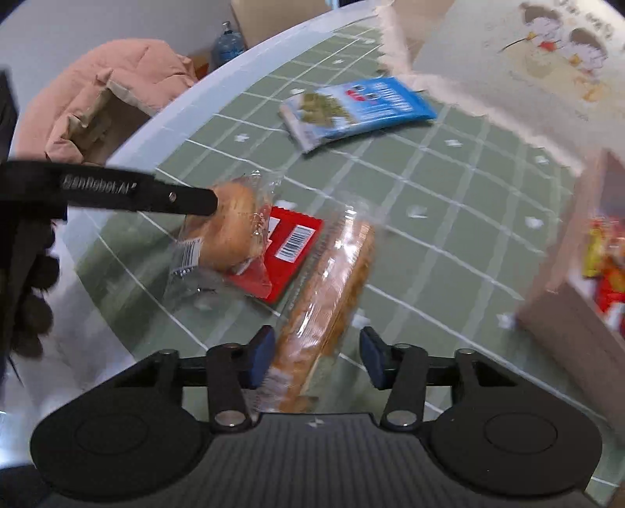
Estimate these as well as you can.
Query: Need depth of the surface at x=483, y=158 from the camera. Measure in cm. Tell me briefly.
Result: Depth: 23.3 cm.
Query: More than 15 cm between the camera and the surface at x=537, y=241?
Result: yes
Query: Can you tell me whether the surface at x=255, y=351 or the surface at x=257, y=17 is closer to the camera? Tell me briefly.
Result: Closer: the surface at x=255, y=351
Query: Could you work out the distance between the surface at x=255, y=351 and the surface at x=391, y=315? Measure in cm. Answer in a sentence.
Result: I'd say 10.9 cm.
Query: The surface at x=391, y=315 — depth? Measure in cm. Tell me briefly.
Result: About 18.2 cm from the camera.
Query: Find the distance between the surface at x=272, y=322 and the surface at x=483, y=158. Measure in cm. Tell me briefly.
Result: 23.9 cm or so.
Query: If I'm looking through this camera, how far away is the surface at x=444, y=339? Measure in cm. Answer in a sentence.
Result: The camera is 17.1 cm from the surface at x=444, y=339.
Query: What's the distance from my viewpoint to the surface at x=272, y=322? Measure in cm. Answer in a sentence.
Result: The depth is 18.7 cm.
